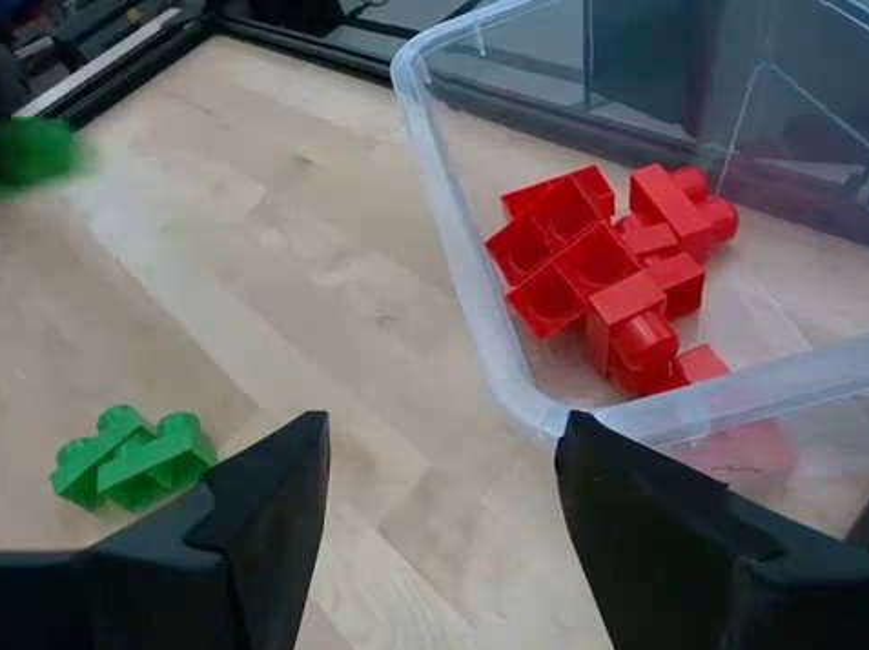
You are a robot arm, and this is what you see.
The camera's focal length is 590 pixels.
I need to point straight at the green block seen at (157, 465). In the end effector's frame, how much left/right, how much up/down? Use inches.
It's 5.9 inches left and 5.5 inches down.
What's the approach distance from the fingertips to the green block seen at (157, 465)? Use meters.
0.200 meters from the fingertips.
